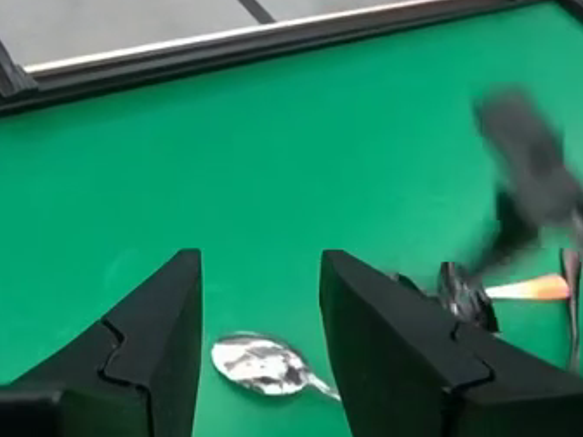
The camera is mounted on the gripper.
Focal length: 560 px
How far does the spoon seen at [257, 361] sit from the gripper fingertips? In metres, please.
Measured from the fingertips, the spoon seen at [257, 361] is 0.214 m away.
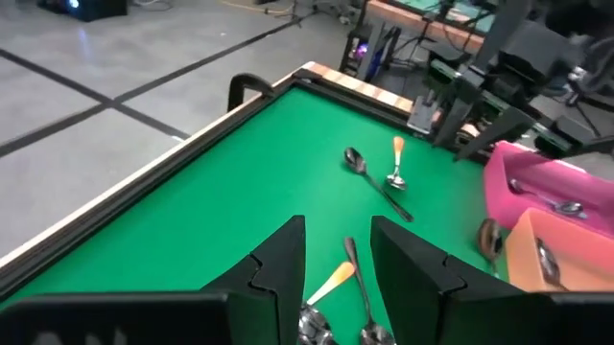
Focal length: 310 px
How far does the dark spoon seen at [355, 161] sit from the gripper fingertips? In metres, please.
Measured from the fingertips, the dark spoon seen at [355, 161] is 0.445 m away.
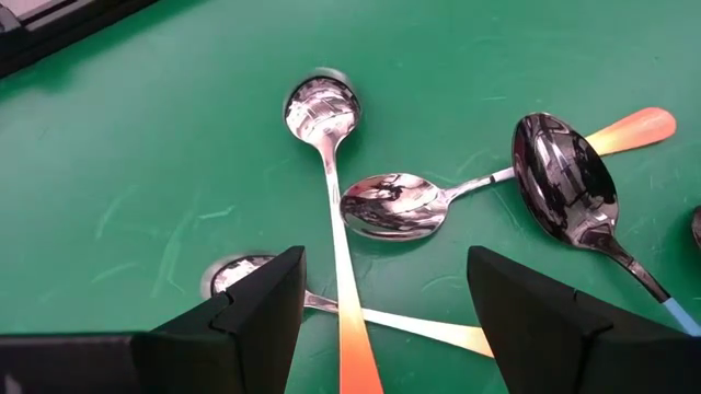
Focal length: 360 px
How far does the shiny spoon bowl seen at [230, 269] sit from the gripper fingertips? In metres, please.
Measured from the fingertips, the shiny spoon bowl seen at [230, 269] is 0.085 m away.
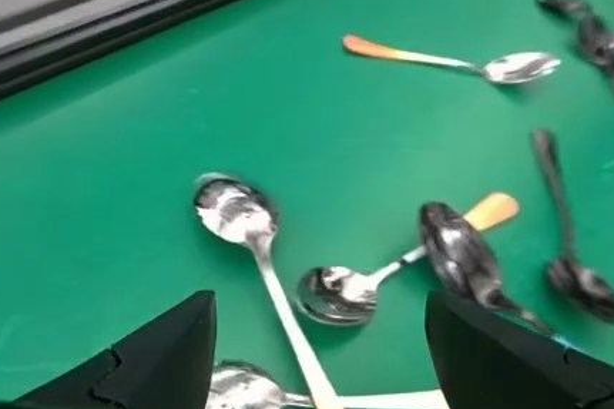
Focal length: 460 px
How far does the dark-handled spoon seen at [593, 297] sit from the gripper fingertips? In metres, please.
Measured from the fingertips, the dark-handled spoon seen at [593, 297] is 0.200 m away.
